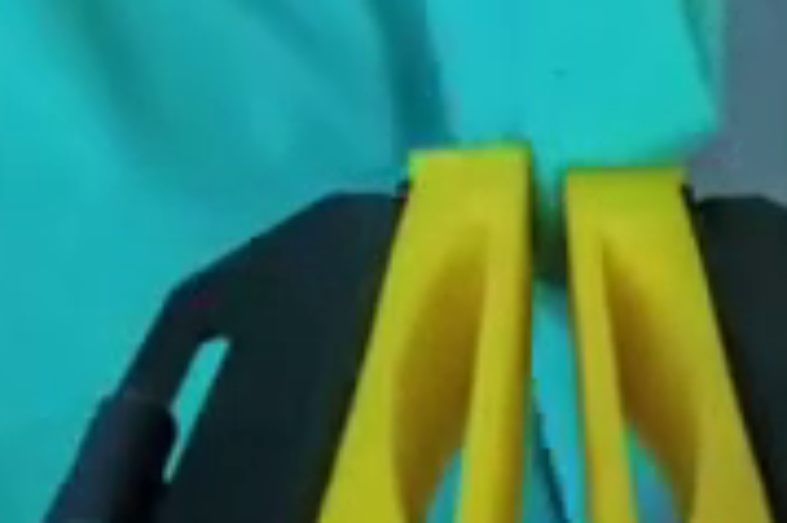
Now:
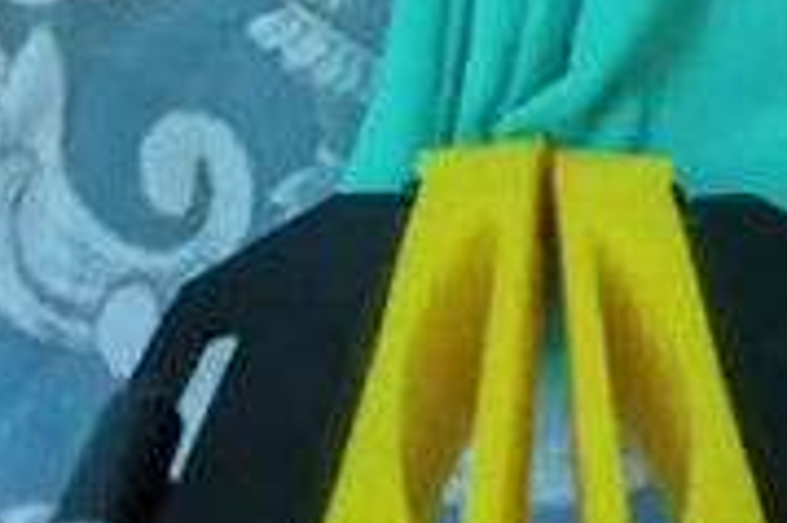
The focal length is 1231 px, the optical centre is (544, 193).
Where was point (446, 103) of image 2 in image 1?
out of view
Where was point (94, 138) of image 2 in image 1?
out of view
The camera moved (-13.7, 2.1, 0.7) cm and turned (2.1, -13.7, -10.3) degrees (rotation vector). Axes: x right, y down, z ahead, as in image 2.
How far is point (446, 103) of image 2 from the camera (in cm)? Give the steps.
Match in image 1: out of view, so can't triangulate
Depth ≈ 21.0 cm
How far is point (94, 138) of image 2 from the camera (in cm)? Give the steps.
Match in image 1: out of view, so can't triangulate
Depth ≈ 17.6 cm
